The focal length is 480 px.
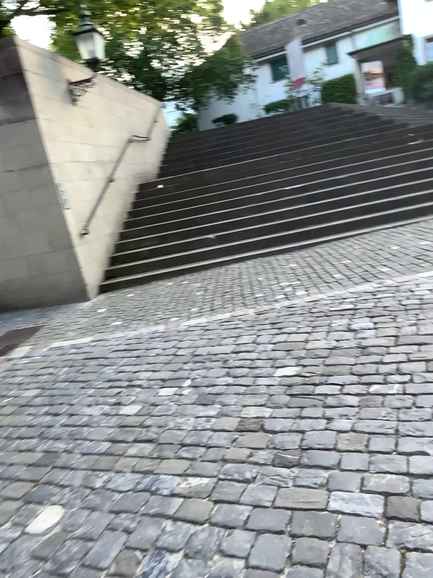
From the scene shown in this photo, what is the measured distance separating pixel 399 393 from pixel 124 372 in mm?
2062

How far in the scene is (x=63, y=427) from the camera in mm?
3010

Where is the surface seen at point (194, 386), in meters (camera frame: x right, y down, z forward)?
(-0.14, 0.69, 3.20)

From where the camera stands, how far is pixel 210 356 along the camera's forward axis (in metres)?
3.67

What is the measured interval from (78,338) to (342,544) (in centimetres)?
381

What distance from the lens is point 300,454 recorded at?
7.18ft

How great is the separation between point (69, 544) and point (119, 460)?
56 cm

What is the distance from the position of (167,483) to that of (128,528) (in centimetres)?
29

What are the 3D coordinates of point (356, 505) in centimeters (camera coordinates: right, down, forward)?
(53, 83, 180)

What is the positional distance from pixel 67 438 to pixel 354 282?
304 cm

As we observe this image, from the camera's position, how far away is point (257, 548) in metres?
1.72

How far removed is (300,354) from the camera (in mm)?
3287

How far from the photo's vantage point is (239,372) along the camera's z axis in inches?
128

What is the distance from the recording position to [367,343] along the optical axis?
3.20 meters

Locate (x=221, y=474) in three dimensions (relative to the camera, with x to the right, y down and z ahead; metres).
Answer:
(0.03, 0.87, 2.19)

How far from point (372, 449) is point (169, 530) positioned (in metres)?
0.92

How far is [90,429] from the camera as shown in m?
2.90

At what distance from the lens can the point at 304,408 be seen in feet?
8.42
